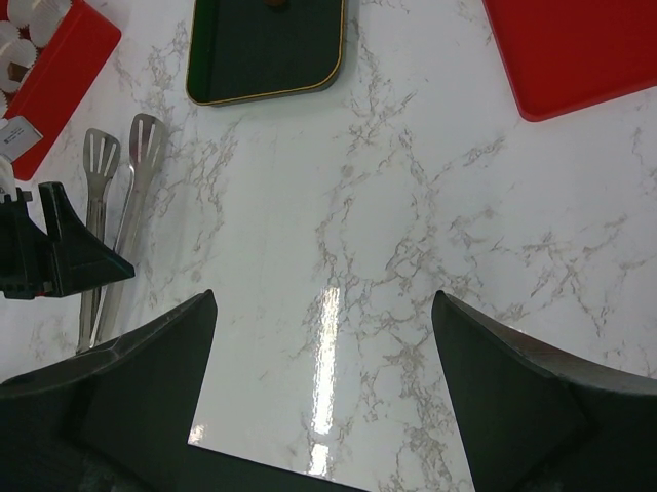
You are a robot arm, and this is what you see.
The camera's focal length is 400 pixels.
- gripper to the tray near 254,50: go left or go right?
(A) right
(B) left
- B
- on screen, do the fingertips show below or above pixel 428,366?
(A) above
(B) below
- A
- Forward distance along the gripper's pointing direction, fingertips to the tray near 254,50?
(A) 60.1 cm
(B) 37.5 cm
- B
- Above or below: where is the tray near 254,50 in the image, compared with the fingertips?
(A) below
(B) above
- B
